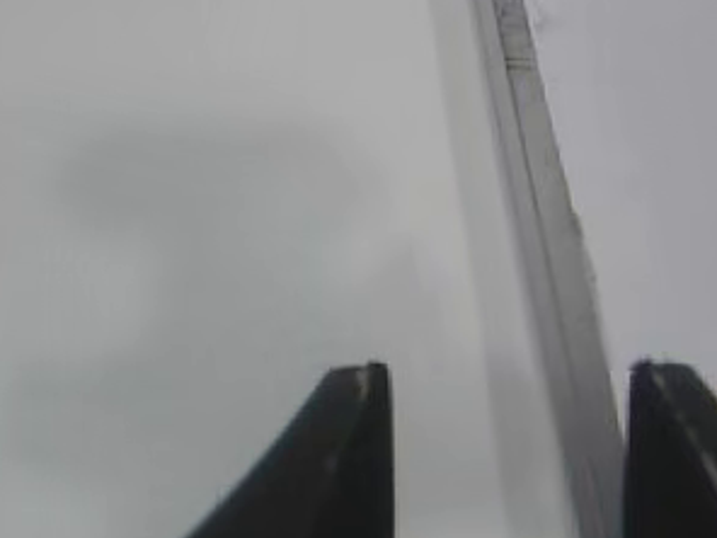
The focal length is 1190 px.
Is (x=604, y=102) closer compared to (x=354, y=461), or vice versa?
(x=354, y=461)

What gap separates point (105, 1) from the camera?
1.518 feet

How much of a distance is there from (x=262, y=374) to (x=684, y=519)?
0.918ft

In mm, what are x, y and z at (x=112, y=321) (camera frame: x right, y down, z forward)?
(-76, 15, 386)

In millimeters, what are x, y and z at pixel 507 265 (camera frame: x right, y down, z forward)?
(47, -1, 373)

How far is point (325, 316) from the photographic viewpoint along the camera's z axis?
1.229 feet

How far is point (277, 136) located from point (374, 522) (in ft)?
1.05

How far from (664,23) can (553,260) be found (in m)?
0.11

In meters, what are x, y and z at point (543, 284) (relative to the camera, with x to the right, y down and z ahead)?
(0.057, 0.005, 0.366)

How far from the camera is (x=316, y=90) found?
423 mm

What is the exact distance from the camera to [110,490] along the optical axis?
1.168 ft

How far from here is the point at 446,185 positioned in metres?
0.39

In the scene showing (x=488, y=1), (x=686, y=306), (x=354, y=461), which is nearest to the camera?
(x=354, y=461)

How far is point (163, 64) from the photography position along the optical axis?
1.446 ft

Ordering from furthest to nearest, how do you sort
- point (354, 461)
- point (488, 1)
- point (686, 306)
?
point (488, 1), point (686, 306), point (354, 461)

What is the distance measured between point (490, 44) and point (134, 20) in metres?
0.14

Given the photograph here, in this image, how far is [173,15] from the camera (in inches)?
17.85

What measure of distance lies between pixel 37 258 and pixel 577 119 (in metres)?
0.18

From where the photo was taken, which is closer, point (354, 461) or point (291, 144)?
point (354, 461)

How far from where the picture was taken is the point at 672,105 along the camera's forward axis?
1.294 feet

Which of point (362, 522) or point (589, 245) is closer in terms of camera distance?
point (362, 522)

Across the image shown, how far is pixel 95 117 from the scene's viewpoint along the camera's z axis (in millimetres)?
432
